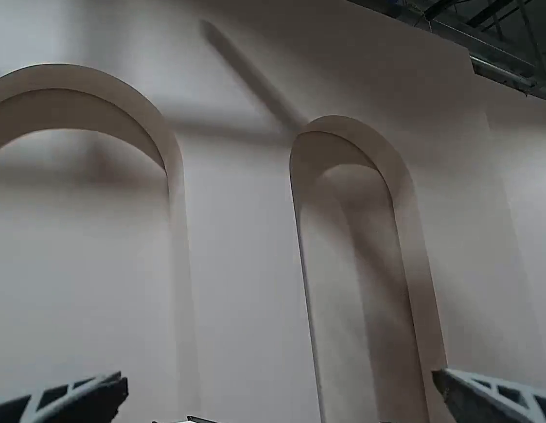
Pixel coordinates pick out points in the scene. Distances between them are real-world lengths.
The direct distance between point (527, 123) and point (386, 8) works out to 5.7 ft.
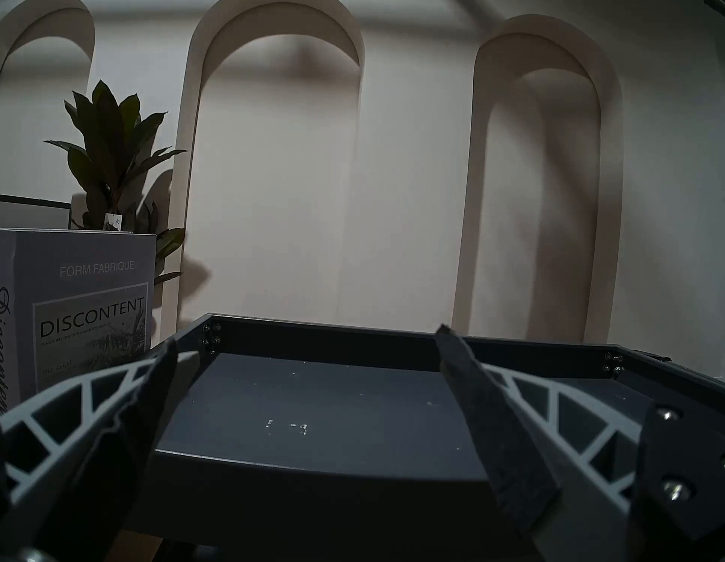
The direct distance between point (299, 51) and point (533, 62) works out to 3.9 ft.
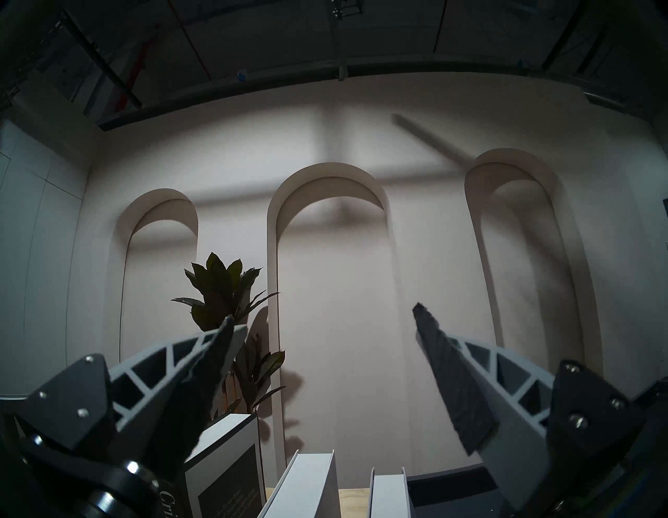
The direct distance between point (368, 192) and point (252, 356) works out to 4.4 ft.
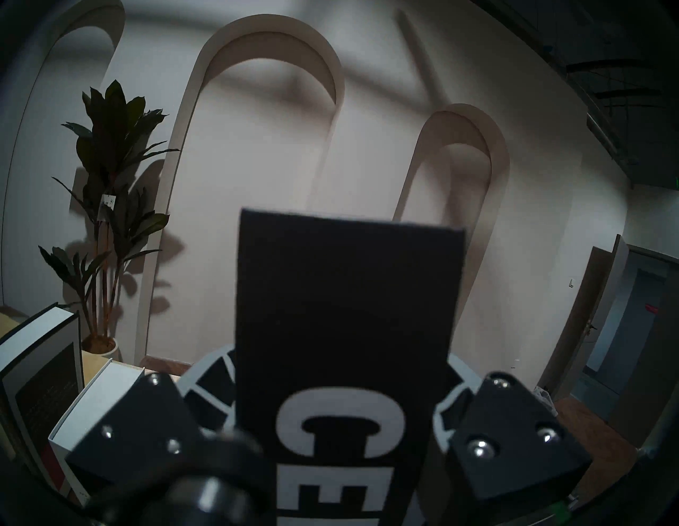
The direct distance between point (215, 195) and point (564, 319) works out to 11.9 ft.
